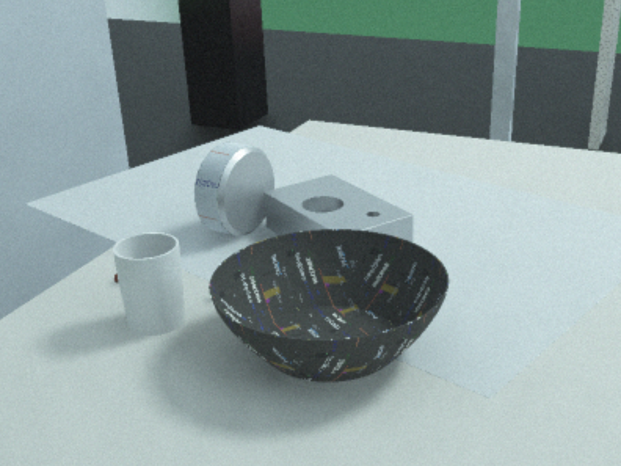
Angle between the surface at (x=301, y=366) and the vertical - 35 deg
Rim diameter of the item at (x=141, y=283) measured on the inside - 0.044 m
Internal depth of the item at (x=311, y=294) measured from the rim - 0.053 m
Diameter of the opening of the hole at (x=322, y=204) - 0.039 m
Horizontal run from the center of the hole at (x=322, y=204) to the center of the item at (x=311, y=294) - 0.183 m
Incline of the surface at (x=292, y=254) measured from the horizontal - 63 deg
